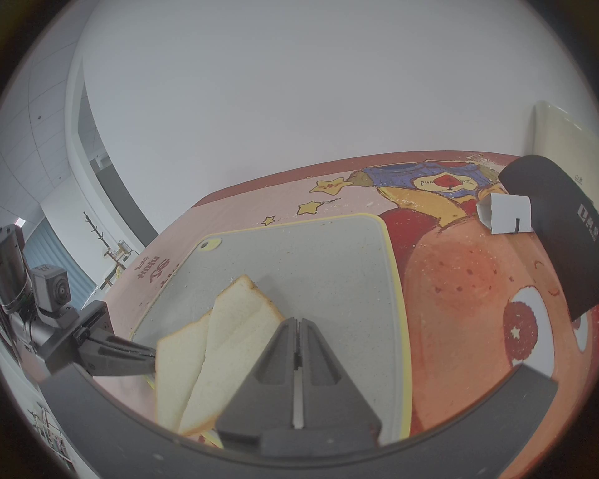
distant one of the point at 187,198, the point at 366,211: the point at 187,198
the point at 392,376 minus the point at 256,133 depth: -32 cm
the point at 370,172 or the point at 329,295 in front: the point at 329,295
